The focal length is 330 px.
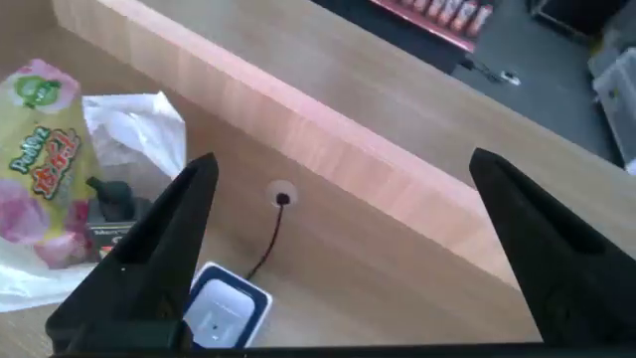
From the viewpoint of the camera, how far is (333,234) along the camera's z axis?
20.28 inches

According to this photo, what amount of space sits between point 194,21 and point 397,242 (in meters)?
0.427

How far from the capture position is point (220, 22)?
322mm

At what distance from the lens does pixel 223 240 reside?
0.457 meters

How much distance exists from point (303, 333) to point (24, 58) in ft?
2.001

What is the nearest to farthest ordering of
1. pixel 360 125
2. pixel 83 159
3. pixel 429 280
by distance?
pixel 360 125
pixel 83 159
pixel 429 280

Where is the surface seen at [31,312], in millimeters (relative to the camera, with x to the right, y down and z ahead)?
(-305, 144, 349)

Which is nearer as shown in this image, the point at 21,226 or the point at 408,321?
the point at 21,226

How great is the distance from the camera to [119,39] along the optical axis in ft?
1.765

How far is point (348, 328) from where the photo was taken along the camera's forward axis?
1.444 feet

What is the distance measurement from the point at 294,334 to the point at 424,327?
19.5 centimetres

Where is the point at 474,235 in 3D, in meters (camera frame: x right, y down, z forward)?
(0.254, 0.091, 0.524)

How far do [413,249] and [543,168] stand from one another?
9.41 inches

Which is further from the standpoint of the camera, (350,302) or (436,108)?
(350,302)

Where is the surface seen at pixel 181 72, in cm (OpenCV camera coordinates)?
(-22.2, -17.5, 53.6)

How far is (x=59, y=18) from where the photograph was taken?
55.7 cm

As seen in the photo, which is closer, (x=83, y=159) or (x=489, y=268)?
(x=83, y=159)

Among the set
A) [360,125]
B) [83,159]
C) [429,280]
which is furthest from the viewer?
[429,280]

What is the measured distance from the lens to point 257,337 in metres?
0.402

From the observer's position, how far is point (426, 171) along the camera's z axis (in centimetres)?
30.5

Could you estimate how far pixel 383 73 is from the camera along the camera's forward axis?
1.211 feet

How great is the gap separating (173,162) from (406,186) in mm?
338

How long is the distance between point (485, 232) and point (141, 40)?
62.8 centimetres
